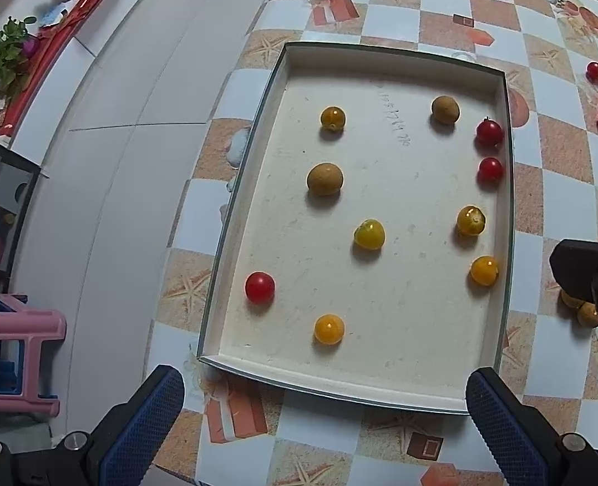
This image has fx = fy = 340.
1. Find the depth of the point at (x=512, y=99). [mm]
269
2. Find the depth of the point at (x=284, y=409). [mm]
239
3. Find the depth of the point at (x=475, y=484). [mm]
193
